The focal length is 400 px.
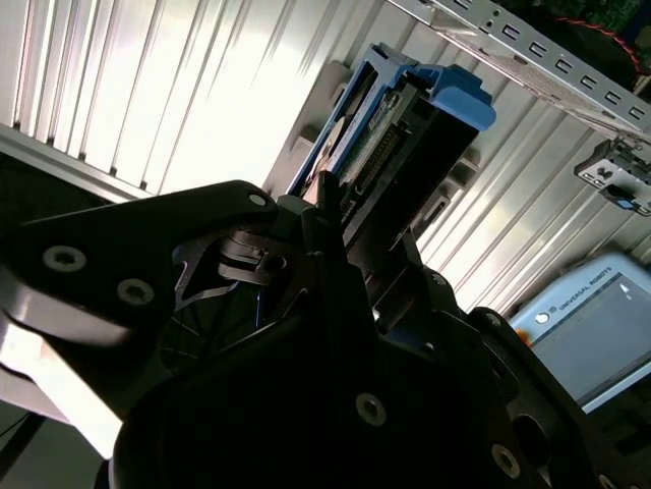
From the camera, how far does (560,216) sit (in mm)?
509

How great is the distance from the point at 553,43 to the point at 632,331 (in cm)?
47.4

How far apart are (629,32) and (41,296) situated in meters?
0.518

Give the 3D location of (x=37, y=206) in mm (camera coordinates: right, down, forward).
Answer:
(-1048, -132, 1454)

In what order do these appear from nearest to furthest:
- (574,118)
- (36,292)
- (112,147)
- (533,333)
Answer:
1. (36,292)
2. (574,118)
3. (112,147)
4. (533,333)

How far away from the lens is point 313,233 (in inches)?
4.26

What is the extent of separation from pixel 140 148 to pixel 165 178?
45mm

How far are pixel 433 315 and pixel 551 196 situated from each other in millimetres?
473

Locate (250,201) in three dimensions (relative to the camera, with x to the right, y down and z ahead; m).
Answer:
(-0.020, -0.011, 0.109)

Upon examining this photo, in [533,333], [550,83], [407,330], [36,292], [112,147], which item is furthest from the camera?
[533,333]

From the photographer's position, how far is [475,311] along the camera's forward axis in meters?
0.125

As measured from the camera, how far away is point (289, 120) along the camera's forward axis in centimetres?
46.5

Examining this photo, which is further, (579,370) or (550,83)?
(579,370)

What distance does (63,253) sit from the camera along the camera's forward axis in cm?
7.1

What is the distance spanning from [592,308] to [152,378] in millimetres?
607

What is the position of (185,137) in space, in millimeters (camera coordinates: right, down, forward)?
(-166, -126, 480)

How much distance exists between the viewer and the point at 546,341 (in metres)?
0.562

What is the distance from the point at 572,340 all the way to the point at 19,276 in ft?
2.134

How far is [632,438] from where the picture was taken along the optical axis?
6.528 feet

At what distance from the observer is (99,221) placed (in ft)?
0.262

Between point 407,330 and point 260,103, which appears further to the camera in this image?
point 260,103

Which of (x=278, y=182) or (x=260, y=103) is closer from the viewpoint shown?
(x=260, y=103)

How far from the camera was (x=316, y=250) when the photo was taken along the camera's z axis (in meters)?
0.102
